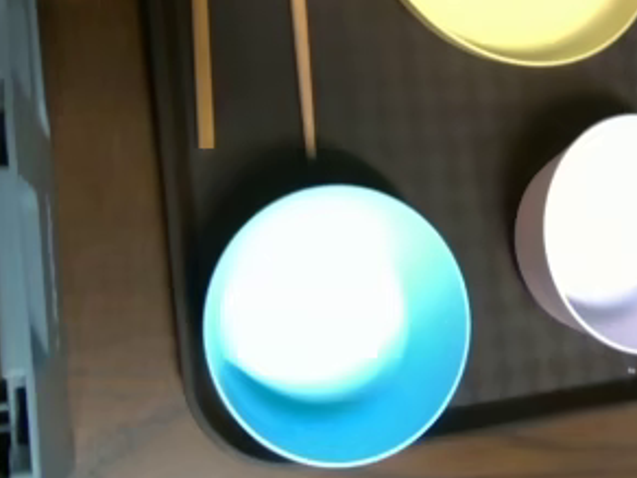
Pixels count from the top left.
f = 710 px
Give me the depth of the spot at pixel (x=280, y=234). A rough figure will do. Write numbers in words.
Thirty-two centimetres.
Find the depth of the spot at pixel (x=40, y=149). A rough figure will do. Write numbers in words.
Twenty-nine centimetres.
i need the depth for the spot at pixel (x=223, y=437)
A rough figure will do. Write numbers in words.
Thirty-two centimetres.
